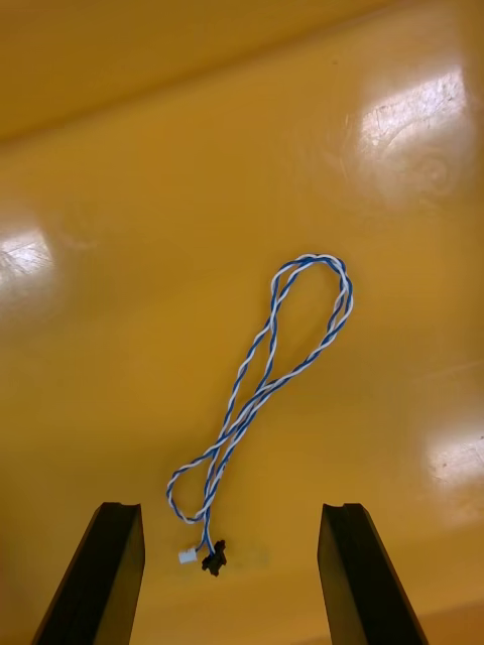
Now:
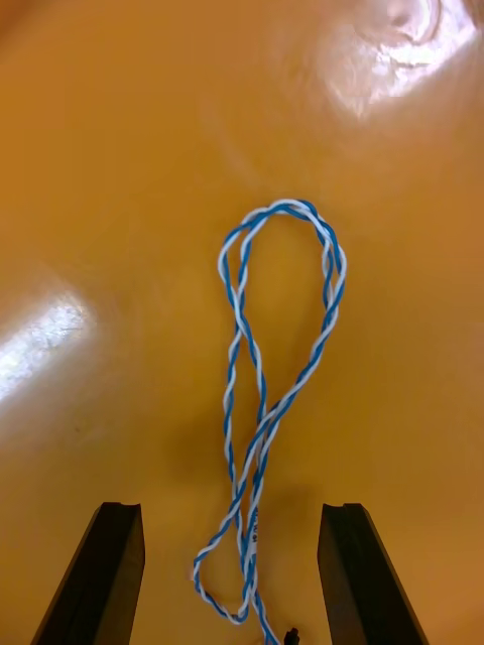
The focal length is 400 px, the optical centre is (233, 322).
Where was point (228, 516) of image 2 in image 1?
[213, 446]
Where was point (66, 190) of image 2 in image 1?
[190, 196]
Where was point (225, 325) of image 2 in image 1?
[259, 320]
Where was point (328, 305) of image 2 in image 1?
[329, 330]
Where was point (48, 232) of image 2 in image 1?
[167, 218]
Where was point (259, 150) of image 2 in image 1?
[324, 219]
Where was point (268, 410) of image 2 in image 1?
[266, 384]
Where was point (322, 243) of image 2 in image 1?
[340, 289]
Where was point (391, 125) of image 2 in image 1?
[407, 234]
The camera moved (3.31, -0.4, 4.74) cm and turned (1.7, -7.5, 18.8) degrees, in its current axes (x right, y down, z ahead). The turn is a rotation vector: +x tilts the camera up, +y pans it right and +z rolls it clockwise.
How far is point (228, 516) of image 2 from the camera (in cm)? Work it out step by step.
Same point in image 1: (213, 446)
Lens distortion: small
Corrected for the turn = (213, 446) rotated by (-1.7, 7.5, -18.8) degrees = (308, 451)
Parallax in x = 308 - 228 = 80 px
Pixels from centre = 308 - 233 = 75 px
Depth = (focal length * move right - pixels from centre * move ahead) / parallax = (400 * 3.31 - 75 * 4.74) / 80 = (1324 - 355.5) / 80 = 968.5 / 80 = 12.1 cm
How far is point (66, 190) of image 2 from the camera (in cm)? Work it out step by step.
Same point in image 1: (190, 196)
Lens distortion: small
Corrected for the turn = (190, 196) rotated by (-1.7, 7.5, -18.8) degrees = (206, 222)
Parallax in x = 206 - 66 = 140 px
Pixels from centre = 206 - 233 = -27 px
Depth = (focal length * move right - pixels from centre * move ahead) / parallax = (400 * 3.31 - (-27) * 4.74) / 140 = (1324 - (-127.98)) / 140 = 1451.98 / 140 = 10.4 cm
